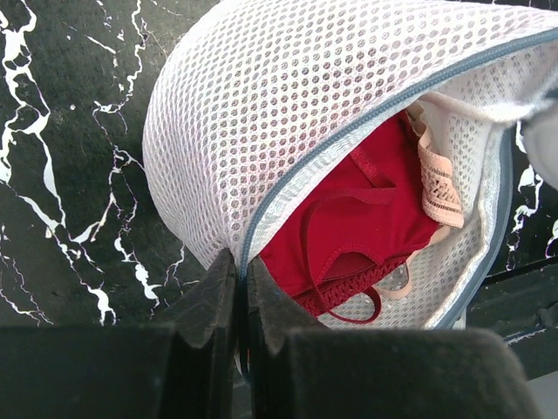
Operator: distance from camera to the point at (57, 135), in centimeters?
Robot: 22.0 centimeters.
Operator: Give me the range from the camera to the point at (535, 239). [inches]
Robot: 13.2 inches.
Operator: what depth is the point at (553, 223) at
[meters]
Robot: 0.336 meters.
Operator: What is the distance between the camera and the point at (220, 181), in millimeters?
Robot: 131 millimeters.
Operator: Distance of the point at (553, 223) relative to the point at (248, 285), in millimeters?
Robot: 331 millimeters.
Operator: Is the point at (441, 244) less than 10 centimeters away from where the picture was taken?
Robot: No.
